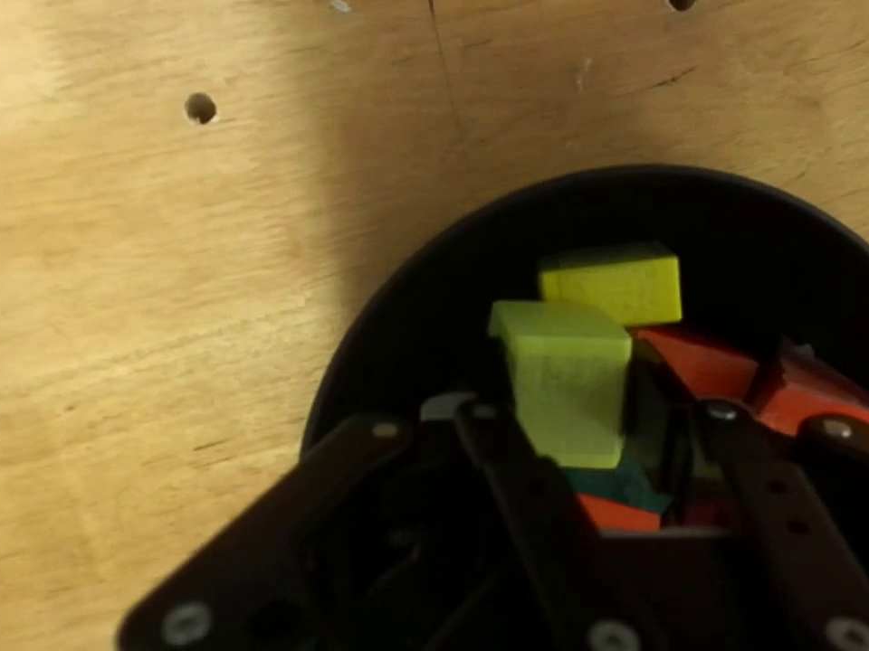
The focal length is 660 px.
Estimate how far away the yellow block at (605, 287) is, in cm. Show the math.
Real span ≈ 3.7 cm
Endpoints: (541, 292), (679, 282)
Span in the image = √((679 − 541)² + (292 − 282)²) = 138 px
Distance from the camera = focal length × real span ÷ span in the image = 660 × 3.7 ÷ 138 = 17.7 cm
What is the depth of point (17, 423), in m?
0.226
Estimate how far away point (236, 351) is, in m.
0.225
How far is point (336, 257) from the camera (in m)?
0.222
